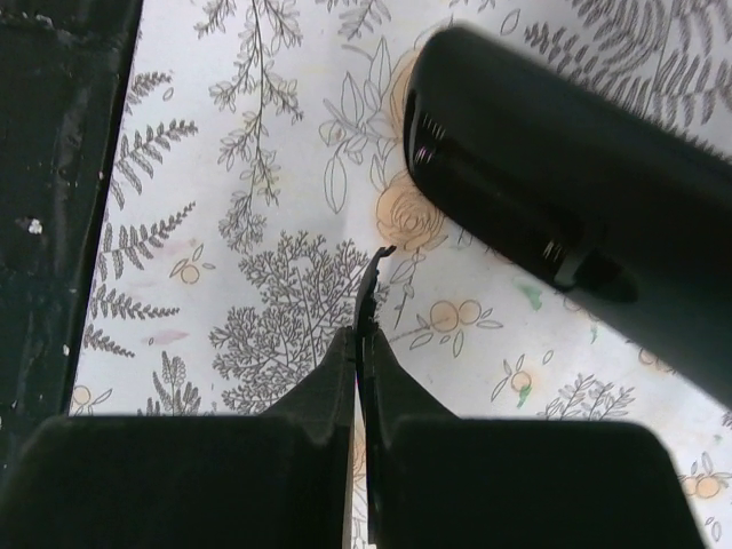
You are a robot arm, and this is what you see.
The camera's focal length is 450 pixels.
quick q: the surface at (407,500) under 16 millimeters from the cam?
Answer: no
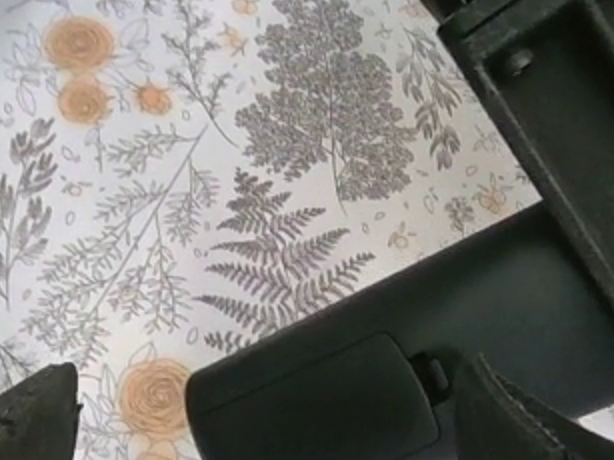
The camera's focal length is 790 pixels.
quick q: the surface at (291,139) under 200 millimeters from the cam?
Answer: no
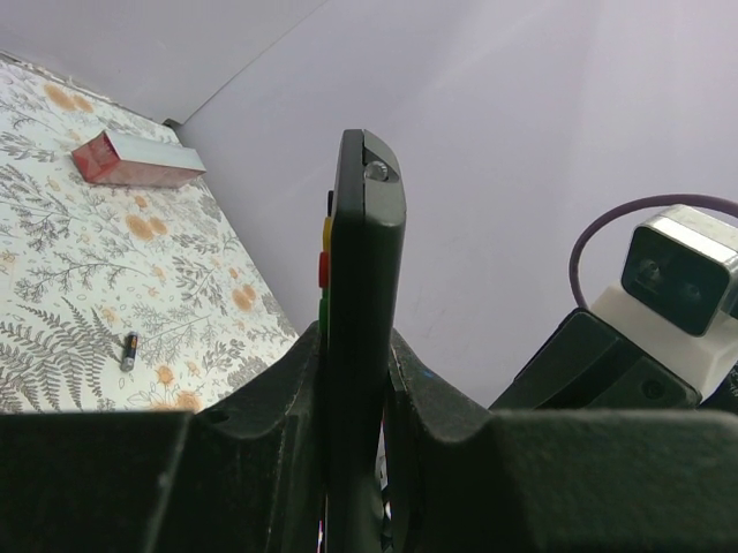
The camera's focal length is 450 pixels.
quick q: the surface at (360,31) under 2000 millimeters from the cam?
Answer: yes
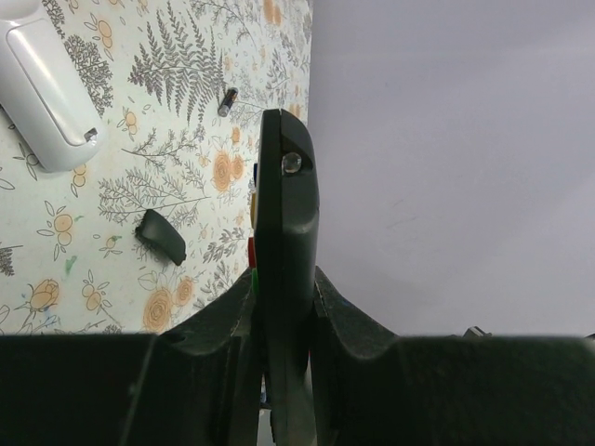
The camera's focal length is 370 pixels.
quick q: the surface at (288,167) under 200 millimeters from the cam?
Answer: yes
